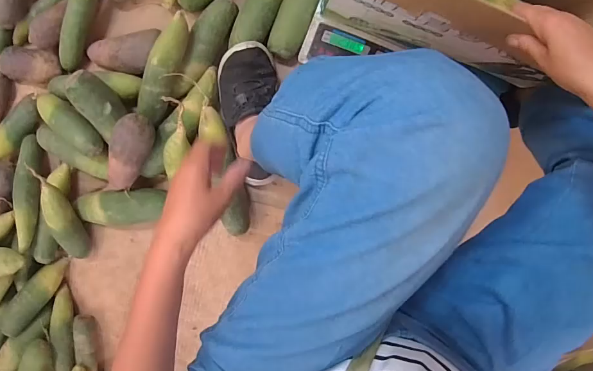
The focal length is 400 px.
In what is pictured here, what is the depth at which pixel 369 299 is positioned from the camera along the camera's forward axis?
25.5 cm

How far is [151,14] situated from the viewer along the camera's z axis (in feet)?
2.075

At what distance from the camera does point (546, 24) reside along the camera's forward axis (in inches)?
10.82

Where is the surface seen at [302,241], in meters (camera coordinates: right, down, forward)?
(0.005, 0.041, 0.285)

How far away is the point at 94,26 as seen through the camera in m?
0.632

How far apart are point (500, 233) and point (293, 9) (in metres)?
0.462

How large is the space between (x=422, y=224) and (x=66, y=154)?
614 millimetres

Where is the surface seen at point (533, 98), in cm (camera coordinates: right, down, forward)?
(36.3, -14.6, 52.3)

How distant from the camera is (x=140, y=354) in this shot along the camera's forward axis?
1.005 feet

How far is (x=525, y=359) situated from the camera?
0.337 m

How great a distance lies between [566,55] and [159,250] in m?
0.395

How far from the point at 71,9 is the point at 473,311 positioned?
75.4cm

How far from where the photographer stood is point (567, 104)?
444mm

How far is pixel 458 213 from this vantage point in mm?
229

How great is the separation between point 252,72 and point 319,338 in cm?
43.5

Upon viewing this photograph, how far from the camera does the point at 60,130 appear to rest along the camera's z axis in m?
0.577

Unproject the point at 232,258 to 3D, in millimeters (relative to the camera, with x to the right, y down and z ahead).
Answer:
(-111, 125, 674)
